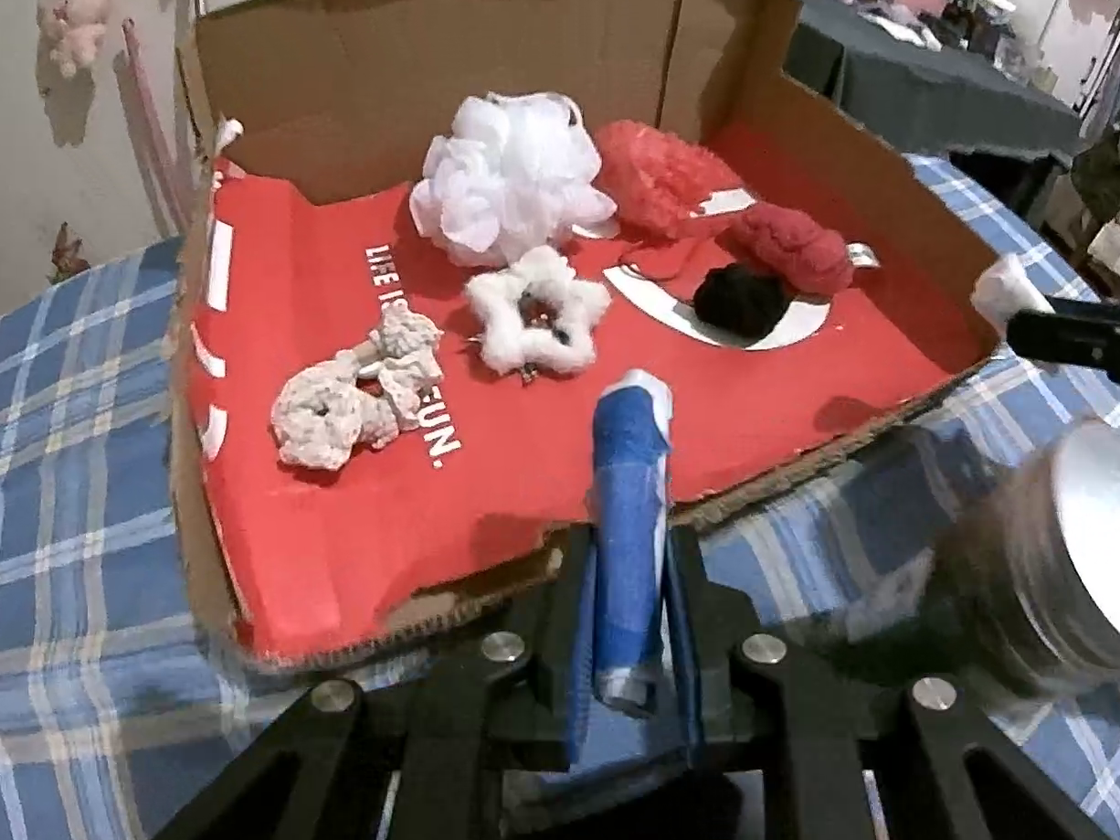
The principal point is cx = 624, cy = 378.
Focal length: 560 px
### How many centimeters is the silver lid from the camera along each axis? The axes are x right, y down, z forward; give signed x, y, z.
8.5, 2.8, 7.6

### Output the position of the black ball relative to the camera: x, y, z in centimeters, axes x right, y down, z forward.
5.0, -4.4, 25.0

### What translation vector, in centimeters, points from the camera to the red pouf? Axes: x right, y down, z forward.
1.6, -11.6, 27.7

